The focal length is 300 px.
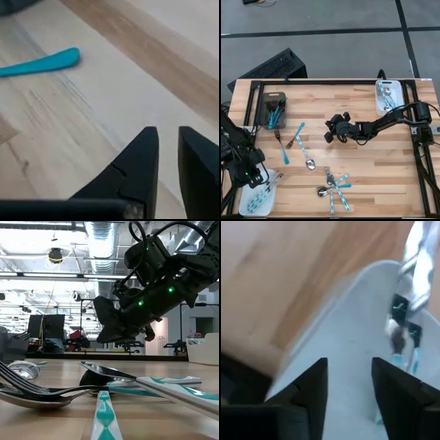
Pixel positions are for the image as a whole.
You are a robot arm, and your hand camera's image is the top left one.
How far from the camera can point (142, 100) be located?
0.644ft

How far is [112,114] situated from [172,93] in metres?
0.04

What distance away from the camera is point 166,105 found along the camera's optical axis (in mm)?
190

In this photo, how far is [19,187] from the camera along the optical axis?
17.8 cm

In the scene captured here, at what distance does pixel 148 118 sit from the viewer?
0.19 meters

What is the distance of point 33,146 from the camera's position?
0.635ft

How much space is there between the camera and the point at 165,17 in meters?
0.25

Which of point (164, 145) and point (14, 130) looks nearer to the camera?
point (164, 145)

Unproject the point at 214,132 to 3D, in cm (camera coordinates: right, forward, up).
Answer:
(6.0, 17.1, -1.3)

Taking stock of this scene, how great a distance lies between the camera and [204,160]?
7.7 cm

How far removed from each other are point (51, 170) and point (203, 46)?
0.13m

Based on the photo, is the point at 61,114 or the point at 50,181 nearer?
the point at 50,181

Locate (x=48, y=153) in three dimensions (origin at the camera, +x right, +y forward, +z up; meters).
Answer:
(-0.036, 0.188, -0.025)

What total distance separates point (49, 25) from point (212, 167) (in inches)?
9.09

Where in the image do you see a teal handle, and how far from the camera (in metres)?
(23,65), 0.240 metres

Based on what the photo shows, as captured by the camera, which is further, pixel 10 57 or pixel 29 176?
pixel 10 57

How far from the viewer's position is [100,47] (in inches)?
9.39

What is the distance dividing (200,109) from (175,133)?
2.3cm
